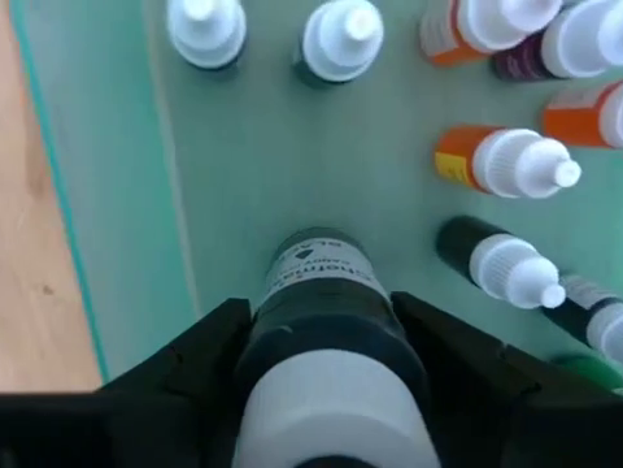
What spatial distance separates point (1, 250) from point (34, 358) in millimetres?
40

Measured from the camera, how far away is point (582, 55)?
0.335 feet

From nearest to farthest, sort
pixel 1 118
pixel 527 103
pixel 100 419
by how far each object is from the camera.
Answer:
1. pixel 100 419
2. pixel 1 118
3. pixel 527 103

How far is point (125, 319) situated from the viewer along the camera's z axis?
0.14m

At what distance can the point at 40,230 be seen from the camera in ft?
0.42

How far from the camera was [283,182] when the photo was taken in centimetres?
13.8

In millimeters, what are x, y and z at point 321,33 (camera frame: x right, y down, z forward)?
(2, -43, 90)

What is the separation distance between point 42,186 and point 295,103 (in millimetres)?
83

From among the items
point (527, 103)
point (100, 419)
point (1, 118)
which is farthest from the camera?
point (527, 103)

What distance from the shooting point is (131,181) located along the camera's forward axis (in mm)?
128

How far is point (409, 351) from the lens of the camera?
2.79 inches

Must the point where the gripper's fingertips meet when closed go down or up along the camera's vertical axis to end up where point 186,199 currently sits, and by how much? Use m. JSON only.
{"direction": "up", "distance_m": 0.030}

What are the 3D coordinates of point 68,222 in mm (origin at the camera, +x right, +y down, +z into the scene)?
(-78, -4, 129)

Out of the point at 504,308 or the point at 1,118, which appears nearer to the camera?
the point at 1,118

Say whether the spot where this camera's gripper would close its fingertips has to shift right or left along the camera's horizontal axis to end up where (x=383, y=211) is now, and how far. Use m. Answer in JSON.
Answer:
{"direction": "right", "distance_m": 0.022}

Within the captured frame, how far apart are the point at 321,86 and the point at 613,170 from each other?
4.17 inches

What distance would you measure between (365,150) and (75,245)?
99 mm

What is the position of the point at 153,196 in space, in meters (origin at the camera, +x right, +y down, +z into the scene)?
(-0.051, -0.012, 0.131)

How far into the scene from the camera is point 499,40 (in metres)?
0.10

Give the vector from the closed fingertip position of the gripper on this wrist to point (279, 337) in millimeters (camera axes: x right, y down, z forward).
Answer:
(-8, -2, -40)

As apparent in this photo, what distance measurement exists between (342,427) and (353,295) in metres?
0.03

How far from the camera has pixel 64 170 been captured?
0.12 metres

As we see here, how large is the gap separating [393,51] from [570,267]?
0.10 meters

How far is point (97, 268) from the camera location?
0.441ft

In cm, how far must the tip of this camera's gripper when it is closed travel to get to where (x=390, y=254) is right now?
4.9

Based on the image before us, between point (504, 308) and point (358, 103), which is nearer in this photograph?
point (358, 103)

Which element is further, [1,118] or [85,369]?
[85,369]
